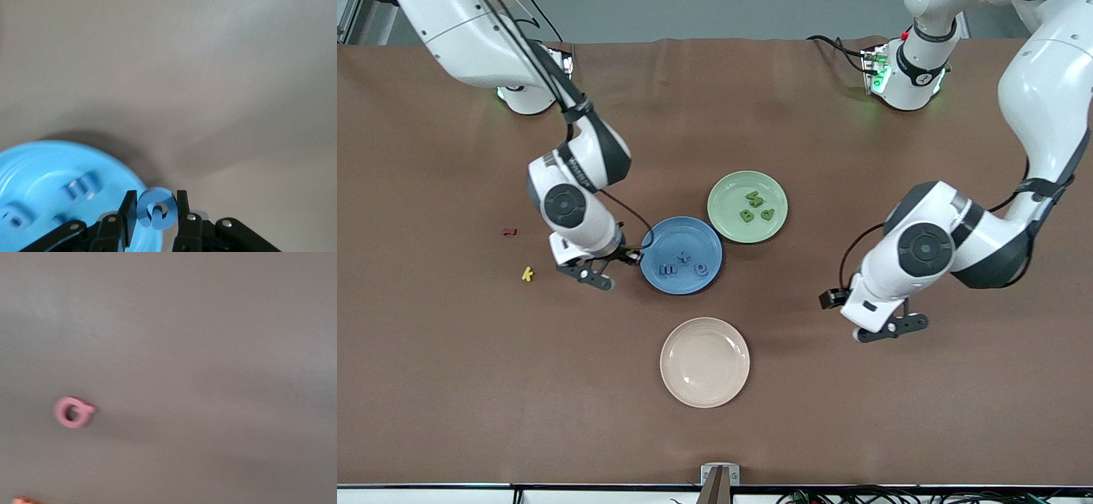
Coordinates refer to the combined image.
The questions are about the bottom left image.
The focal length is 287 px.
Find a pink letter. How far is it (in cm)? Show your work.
Location: (74, 412)
Endpoints: (56, 404), (90, 421)
Apparent span = √((90 - 56)² + (421 - 404)²) = 38 px
Actual span ≈ 3.8 cm
Depth = focal length × actual span / apparent span = 287 × 3.8 / 38 = 28.7 cm
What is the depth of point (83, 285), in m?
0.277
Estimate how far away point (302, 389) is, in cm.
29.1
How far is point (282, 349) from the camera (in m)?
0.283
